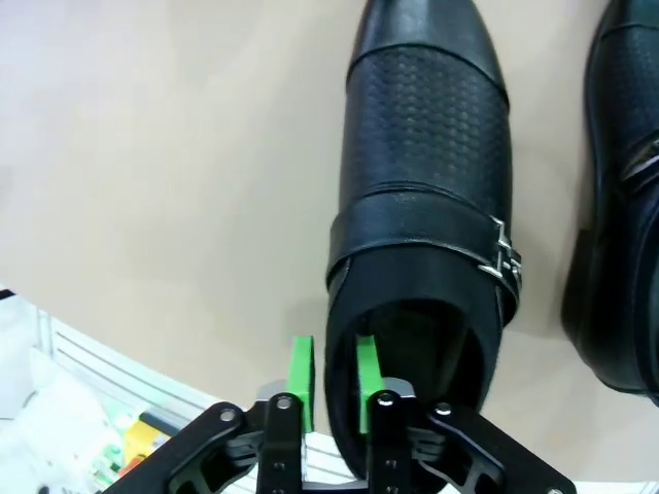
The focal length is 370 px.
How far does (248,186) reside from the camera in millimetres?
218

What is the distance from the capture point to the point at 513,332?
0.21 metres

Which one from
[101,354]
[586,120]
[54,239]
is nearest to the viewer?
[586,120]

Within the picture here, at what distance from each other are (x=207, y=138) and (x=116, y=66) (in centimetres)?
10.1

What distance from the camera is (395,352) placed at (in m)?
0.14

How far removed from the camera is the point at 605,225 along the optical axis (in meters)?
0.15

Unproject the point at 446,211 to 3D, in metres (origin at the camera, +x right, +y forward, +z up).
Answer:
(0.040, 0.122, 0.015)

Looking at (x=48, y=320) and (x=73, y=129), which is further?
(x=48, y=320)

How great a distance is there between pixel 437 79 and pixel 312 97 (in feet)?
0.27

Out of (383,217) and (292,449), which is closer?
(292,449)

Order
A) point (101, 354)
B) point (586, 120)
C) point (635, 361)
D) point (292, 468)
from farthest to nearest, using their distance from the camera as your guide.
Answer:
point (101, 354)
point (586, 120)
point (635, 361)
point (292, 468)

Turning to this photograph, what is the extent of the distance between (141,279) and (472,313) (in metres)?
0.22

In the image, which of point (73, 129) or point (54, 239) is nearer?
point (73, 129)

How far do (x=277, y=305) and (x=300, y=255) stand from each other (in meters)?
0.04

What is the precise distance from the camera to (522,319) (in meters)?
0.21

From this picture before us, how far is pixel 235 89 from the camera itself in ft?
0.68

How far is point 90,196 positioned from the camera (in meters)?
0.24

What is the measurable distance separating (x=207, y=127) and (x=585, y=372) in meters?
0.30

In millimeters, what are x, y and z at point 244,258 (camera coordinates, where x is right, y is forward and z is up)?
(-52, 228, -2)

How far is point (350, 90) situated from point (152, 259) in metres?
0.17

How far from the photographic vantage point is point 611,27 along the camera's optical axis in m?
0.14

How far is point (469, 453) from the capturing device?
0.08 m

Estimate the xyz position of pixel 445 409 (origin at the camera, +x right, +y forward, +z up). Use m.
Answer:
(0.033, 0.097, -0.044)
